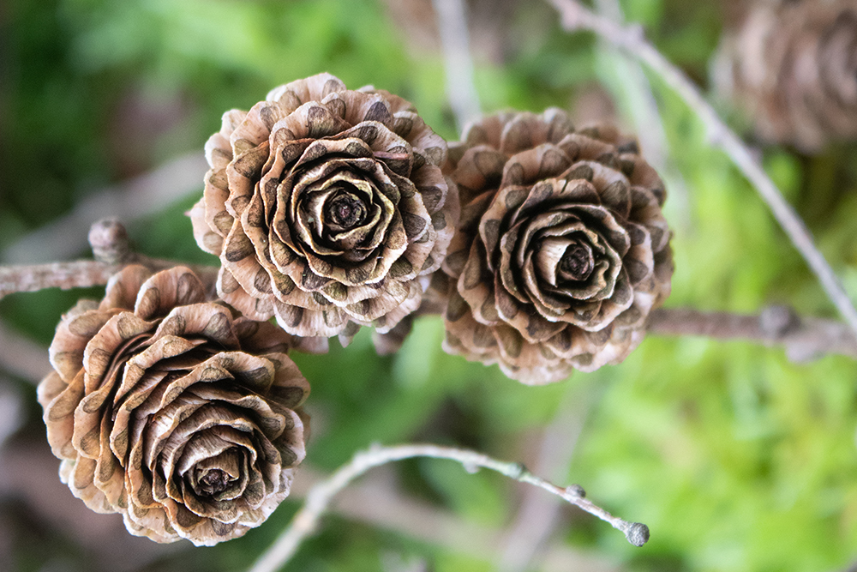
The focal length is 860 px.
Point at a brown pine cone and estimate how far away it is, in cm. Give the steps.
Position in the image: (172, 410)
Opposite edges: (77, 304), (267, 515)
Size in the image = √((267 - 77)² + (515 - 304)²) = 284 px
Physical size ≈ 2.6 cm
Distance = focal length · physical size / size in the image = 860 · 2.6 / 284 = 7.9 cm
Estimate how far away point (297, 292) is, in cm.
7.7
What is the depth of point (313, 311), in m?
0.079
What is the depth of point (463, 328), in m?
0.086
